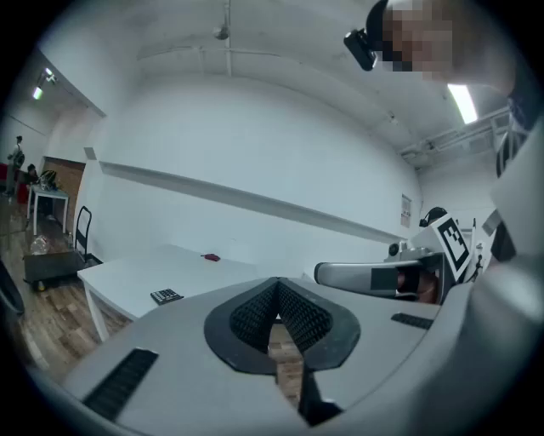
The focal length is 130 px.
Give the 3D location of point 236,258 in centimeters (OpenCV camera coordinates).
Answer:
(-32.6, 37.8, 110.9)

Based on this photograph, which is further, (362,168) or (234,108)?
(362,168)

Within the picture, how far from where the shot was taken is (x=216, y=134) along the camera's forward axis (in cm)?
96.7

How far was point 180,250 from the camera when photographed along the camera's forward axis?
951 mm

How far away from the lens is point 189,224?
103.4 cm

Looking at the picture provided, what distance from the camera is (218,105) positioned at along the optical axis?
0.971 metres

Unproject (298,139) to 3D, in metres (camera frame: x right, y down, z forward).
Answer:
(0.246, -0.735, 1.095)

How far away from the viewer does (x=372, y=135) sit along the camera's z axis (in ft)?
4.218

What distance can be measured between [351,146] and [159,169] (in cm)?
194.5

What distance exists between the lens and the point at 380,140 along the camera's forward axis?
1.313 m

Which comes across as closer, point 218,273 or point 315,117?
point 218,273

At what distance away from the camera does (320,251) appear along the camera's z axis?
1.236 meters

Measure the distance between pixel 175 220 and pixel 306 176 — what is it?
4.135 ft

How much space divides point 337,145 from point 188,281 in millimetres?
1726

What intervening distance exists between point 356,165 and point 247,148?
115.6 centimetres

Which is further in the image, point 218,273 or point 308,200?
point 308,200

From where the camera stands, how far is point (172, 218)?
1007 millimetres

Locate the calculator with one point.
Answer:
(166,297)
